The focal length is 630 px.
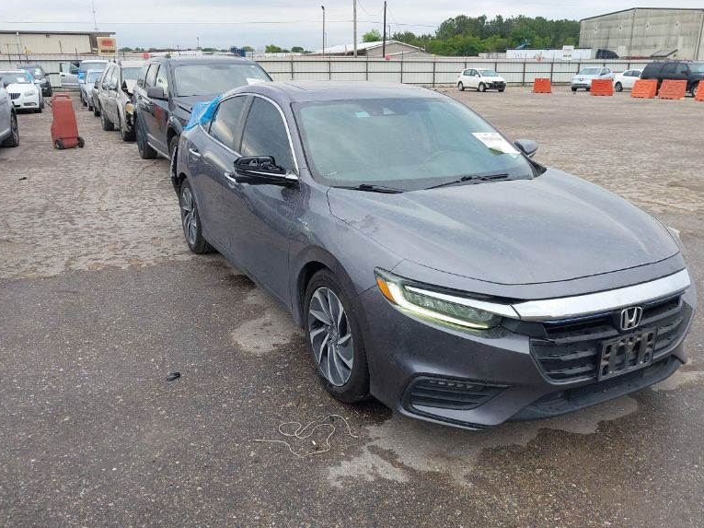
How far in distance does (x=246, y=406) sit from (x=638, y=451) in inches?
79.6

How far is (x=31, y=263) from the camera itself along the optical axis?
591 cm

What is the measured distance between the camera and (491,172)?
13.0ft

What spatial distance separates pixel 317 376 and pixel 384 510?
1.20 meters

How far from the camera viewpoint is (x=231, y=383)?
145 inches

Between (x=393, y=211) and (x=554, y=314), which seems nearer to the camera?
(x=554, y=314)

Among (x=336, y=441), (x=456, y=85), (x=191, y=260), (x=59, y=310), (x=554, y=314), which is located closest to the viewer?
(x=554, y=314)

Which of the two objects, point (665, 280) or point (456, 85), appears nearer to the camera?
point (665, 280)

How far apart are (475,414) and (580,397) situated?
49 centimetres

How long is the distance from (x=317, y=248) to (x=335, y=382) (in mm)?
732

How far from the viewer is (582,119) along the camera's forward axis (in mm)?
19823

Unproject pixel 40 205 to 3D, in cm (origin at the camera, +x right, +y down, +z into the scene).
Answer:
(-406, -75, 823)

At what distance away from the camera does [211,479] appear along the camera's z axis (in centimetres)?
285

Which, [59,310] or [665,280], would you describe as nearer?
[665,280]

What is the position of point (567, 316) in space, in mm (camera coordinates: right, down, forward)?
(909, 221, 2618)

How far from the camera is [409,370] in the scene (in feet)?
9.14

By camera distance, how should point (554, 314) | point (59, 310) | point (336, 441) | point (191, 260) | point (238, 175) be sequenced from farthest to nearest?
point (191, 260)
point (59, 310)
point (238, 175)
point (336, 441)
point (554, 314)

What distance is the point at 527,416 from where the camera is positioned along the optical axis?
2.72 meters

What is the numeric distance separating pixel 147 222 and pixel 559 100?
84.5 ft

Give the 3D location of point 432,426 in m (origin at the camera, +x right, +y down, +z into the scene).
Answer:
(0.42, 0.85, 3.25)

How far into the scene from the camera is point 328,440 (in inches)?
123

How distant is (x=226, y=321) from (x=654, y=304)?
2.90 meters

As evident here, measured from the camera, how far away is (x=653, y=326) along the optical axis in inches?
112
